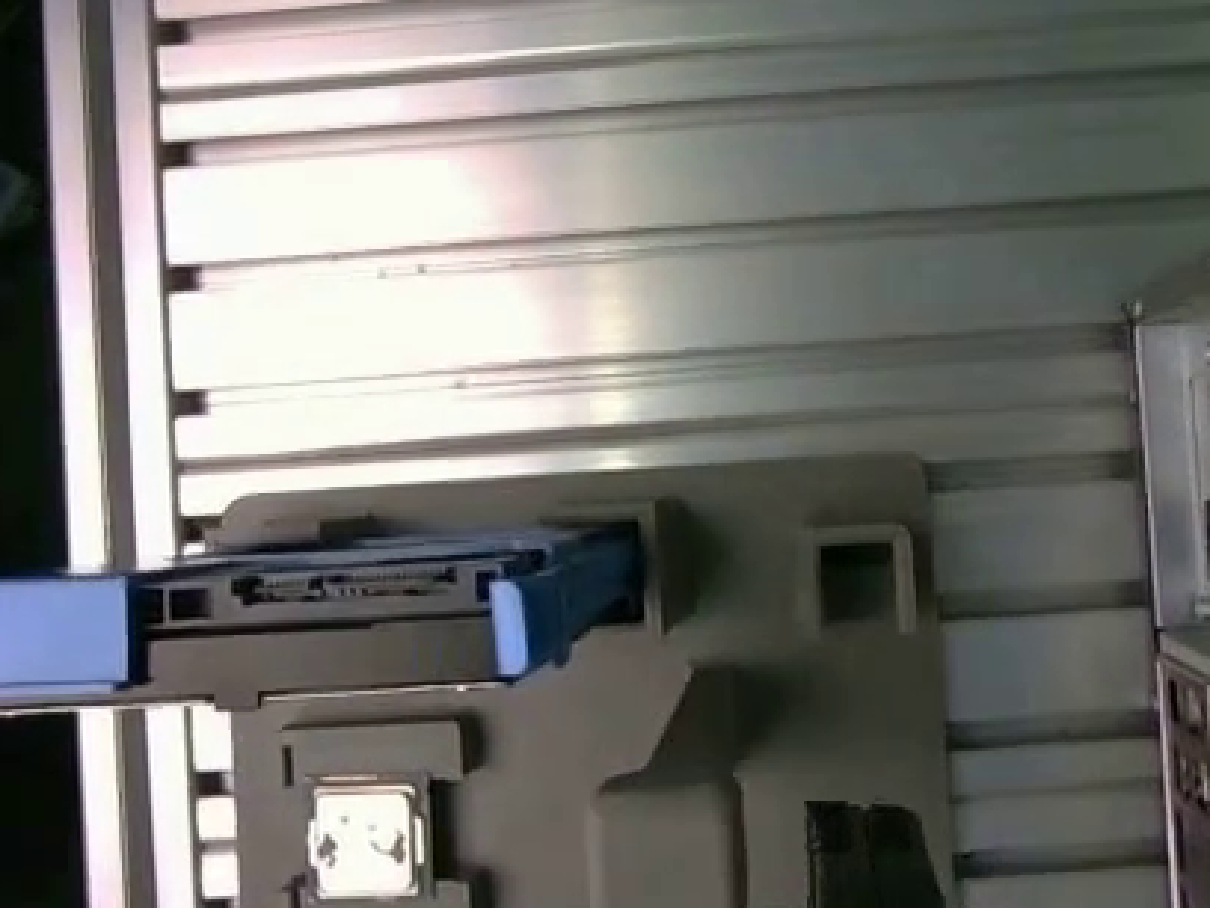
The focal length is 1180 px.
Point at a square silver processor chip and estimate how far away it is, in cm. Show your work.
Position in the image: (369, 829)
Endpoints: (309, 841), (425, 841)
Span in the image = 425 - 309 = 116 px
True span ~ 3.4 cm
Distance from the camera = focal length * true span / span in the image = 1180 * 3.4 / 116 = 34.6 cm
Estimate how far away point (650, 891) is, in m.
0.216
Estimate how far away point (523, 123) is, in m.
0.370
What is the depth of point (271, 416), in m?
0.368
